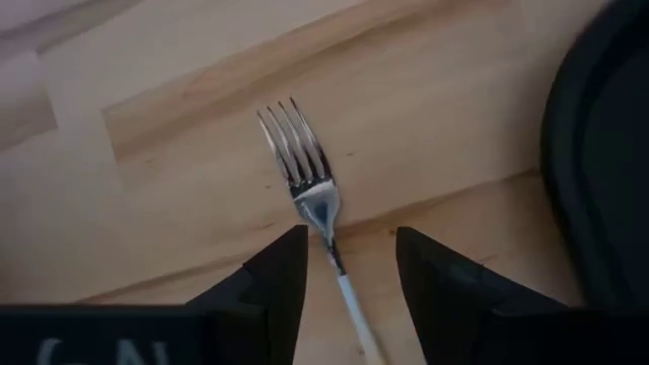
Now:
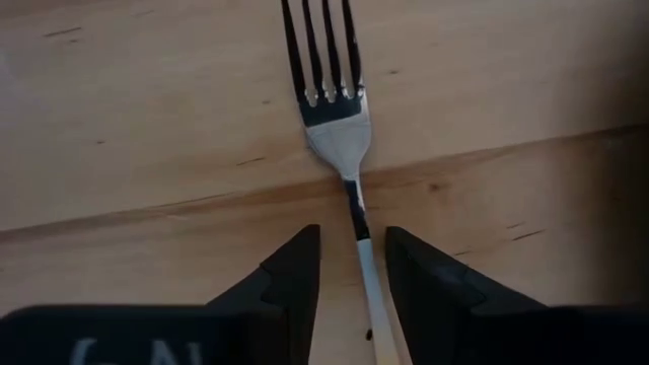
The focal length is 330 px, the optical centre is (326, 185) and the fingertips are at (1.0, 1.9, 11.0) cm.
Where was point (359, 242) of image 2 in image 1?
[340, 278]
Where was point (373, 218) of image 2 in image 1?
[349, 261]
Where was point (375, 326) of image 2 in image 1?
[364, 344]
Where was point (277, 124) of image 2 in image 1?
[276, 200]
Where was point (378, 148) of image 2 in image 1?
[349, 208]
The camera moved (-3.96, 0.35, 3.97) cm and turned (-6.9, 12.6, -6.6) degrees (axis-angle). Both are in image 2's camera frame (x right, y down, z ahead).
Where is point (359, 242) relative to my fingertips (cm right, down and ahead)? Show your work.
Same point in image 1: (340, 278)
Lens distortion: small
With the camera's turn undone = (340, 278) rotated by (6.9, -12.6, 6.6) degrees = (259, 234)
Parallax in x = 259 − 359 = -100 px
Pixels from centre = 259 − 326 = -67 px
Depth = (focal length × move right − pixels from centre × move ahead) / parallax = (330 × (-3.96) − (-67) × 3.97) / (-100) = (-1306.8 − (-265.99)) / (-100) = -1040.81 / (-100) = 10.4 cm
Right of the camera = (x − centre x) × depth / focal length = (359 − 326) × 10.4 / 330 = 1.0 cm
Down from the camera = (y − centre y) × depth / focal length = (242 − 185) × 10.4 / 330 = 1.8 cm
Offset = (right, down, depth) − fingertips = (1.0, 1.8, 10.4) − (1.0, 1.9, 11.0) = (0.0, -0.1, -0.6) cm
Between the fingers? yes
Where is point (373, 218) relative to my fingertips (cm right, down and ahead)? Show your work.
Same point in image 1: (349, 261)
Lens distortion: small
With the camera's turn undone = (349, 261) rotated by (6.9, -12.6, 6.6) degrees = (270, 219)
Parallax in x = 270 − 373 = -103 px
Pixels from centre = 270 − 326 = -56 px
Depth = (focal length × move right − pixels from centre × move ahead) / parallax = (330 × (-3.96) − (-56) × 3.97) / (-103) = (-1306.8 − (-222.32)) / (-103) = -1084.48 / (-103) = 10.5 cm
Right of the camera = (x − centre x) × depth / focal length = (373 − 326) × 10.5 / 330 = 1.5 cm
Down from the camera = (y − centre y) × depth / focal length = (218 − 185) × 10.5 / 330 = 1.1 cm
Offset = (right, down, depth) − fingertips = (1.5, 1.1, 10.5) − (1.0, 1.9, 11.0) = (0.5, -0.8, -0.5) cm
Between the fingers? yes
